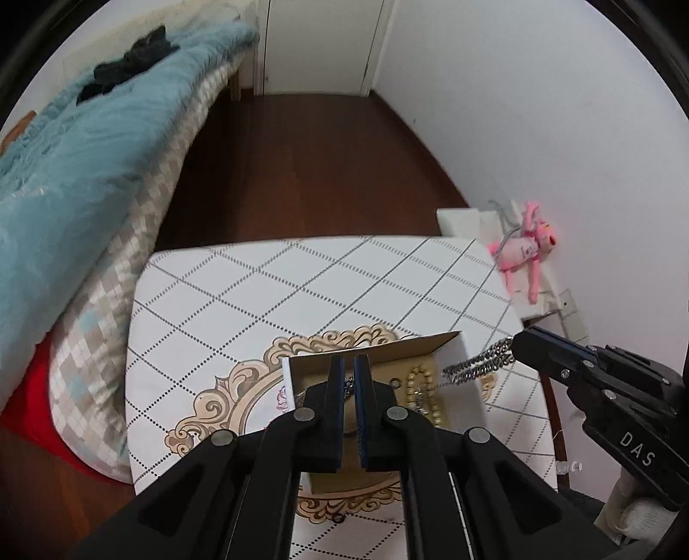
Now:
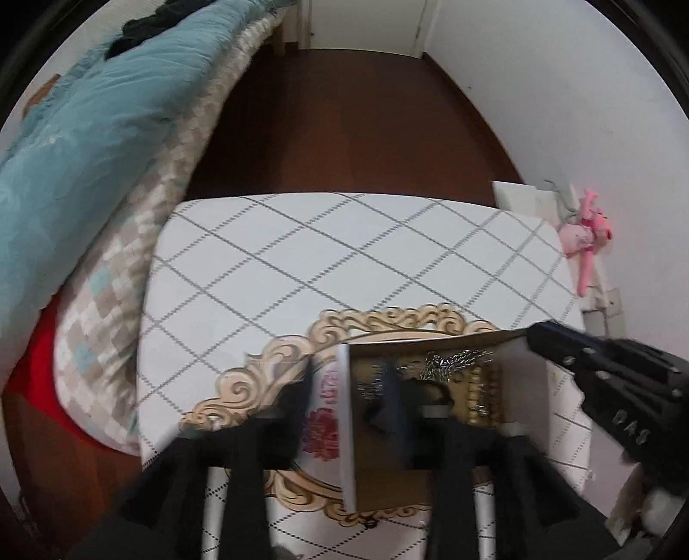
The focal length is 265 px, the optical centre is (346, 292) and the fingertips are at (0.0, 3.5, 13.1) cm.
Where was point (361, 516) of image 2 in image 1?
[328, 512]
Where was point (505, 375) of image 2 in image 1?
[438, 379]
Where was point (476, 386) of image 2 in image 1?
[412, 389]
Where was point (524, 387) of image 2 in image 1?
[457, 389]
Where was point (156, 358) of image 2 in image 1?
[141, 386]
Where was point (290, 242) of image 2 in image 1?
[246, 284]
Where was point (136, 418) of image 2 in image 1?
[125, 441]
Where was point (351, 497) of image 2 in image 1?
[310, 493]
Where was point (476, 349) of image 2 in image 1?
[410, 358]
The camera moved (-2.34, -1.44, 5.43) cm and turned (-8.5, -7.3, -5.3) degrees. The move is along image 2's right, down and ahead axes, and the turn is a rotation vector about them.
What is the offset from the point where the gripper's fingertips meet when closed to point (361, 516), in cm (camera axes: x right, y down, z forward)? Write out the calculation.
Match in image 1: (328, 512)
Lens distortion: too large to triangulate
Estimated depth ≈ 17.7 cm
Right of the camera ≈ 1.4 cm
Down from the camera ≈ 20.4 cm
From the fingertips = (right, down, depth) − fingertips = (1.4, 20.4, 17.7) − (0.0, 3.5, 13.1) = (1.4, 16.9, 4.6) cm
Between the fingers? no
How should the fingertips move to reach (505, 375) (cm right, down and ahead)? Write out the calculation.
Match in image 1: (438, 379)
Lens distortion: too large to triangulate
Estimated depth ≈ 22.1 cm
Right of the camera ≈ 16.0 cm
Down from the camera ≈ 8.3 cm
From the fingertips = (right, down, depth) − fingertips = (16.0, 8.3, 22.1) − (0.0, 3.5, 13.1) = (16.0, 4.8, 9.0) cm
Between the fingers? no
